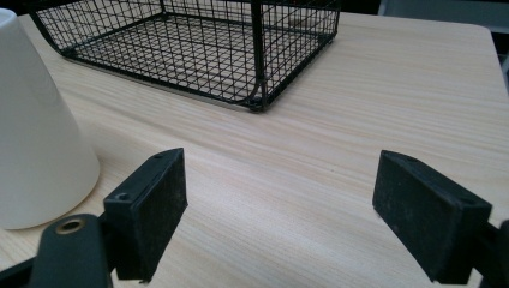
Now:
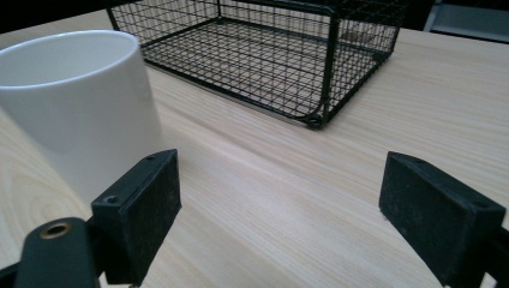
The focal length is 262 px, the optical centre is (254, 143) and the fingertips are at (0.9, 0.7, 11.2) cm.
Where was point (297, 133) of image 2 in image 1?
[238, 118]
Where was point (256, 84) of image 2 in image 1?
[196, 73]
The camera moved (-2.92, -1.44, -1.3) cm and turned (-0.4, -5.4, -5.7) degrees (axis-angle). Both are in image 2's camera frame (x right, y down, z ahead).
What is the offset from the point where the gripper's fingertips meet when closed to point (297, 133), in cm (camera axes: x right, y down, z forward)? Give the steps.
In image 1: (238, 118)
Lens distortion: small
With the camera's turn undone = (238, 118) rotated by (0.4, 5.4, 5.7) degrees = (265, 116)
Parallax in x = 265 - 297 = -32 px
Pixels from centre = 265 - 254 = 11 px
Depth = (focal length * move right - pixels from centre * move ahead) / parallax = (262 * (-2.92) - 11 * (-1.3)) / (-32) = (-765.04 - (-14.3)) / (-32) = -750.74 / (-32) = 23.5 cm
Right of the camera = (x - centre x) * depth / focal length = (297 - 254) * 23.5 / 262 = 3.9 cm
Down from the camera = (y - centre y) * depth / focal length = (133 - 143) * 23.5 / 262 = -0.9 cm
From the fingertips = (right, down, depth) - fingertips = (3.9, -0.9, 23.5) - (0.9, 0.7, 11.2) = (3.0, -1.6, 12.3) cm
Between the fingers? no
